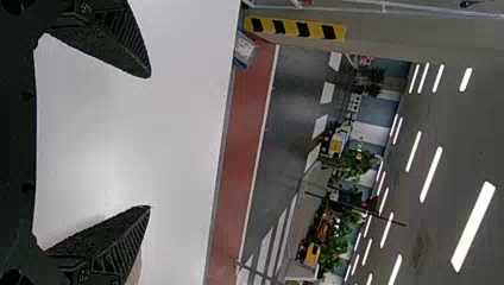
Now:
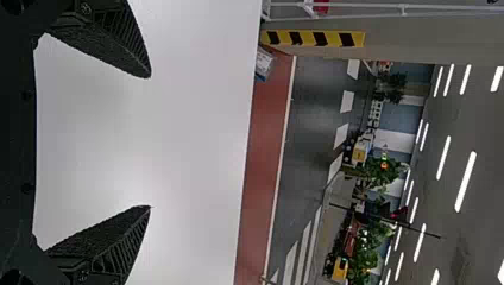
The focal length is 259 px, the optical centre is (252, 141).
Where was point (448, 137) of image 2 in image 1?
[419, 132]
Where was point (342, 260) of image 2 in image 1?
[315, 246]
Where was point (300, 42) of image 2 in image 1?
[283, 31]
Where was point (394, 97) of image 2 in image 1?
[372, 91]
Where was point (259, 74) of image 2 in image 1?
[241, 61]
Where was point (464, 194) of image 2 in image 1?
[429, 186]
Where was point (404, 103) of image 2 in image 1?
[381, 98]
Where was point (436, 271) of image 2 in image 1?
[399, 256]
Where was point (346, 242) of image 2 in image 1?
[319, 229]
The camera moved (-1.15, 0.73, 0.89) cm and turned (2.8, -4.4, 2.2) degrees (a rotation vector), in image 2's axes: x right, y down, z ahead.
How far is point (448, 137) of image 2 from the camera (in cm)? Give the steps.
Same point in image 1: (419, 132)
Lens distortion: small
Without the rotation = (419, 132) rotated by (-2.8, 4.4, -2.2) degrees = (448, 137)
Parallax in x = 448 - 448 = 0 px, too small to triangulate
Estimated depth ≈ 703.4 cm
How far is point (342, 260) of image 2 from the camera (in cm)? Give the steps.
Same point in image 1: (315, 246)
Lens distortion: small
Without the rotation = (315, 246) rotated by (-2.8, 4.4, -2.2) degrees = (343, 261)
Parallax in x = 343 - 342 = 1 px, too small to triangulate
Estimated depth ≈ 852.7 cm
